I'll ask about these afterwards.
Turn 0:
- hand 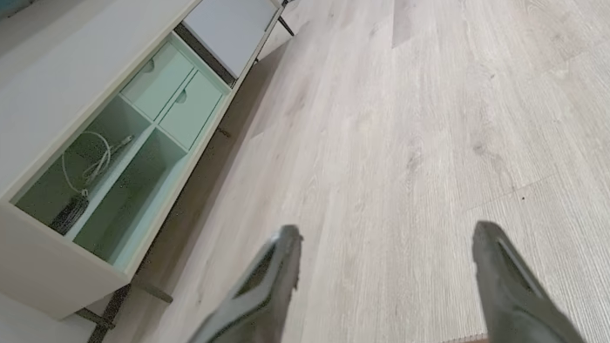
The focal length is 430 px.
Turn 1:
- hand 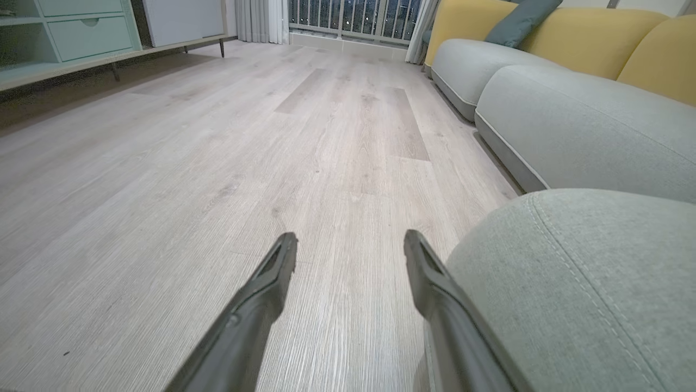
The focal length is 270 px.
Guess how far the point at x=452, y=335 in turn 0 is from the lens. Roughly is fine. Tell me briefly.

Roughly 0.6m.

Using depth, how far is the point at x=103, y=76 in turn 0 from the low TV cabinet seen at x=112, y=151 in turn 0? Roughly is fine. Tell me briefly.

About 0.5m.

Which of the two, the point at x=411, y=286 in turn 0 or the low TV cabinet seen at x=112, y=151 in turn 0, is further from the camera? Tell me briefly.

The low TV cabinet seen at x=112, y=151 in turn 0 sits farther back.

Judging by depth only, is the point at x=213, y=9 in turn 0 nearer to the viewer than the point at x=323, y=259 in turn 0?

no

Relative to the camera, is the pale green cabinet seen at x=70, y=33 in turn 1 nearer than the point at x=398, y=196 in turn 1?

no

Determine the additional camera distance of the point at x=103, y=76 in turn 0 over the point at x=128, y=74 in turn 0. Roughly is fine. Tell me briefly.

The point at x=103, y=76 in turn 0 is farther by 0.3m.

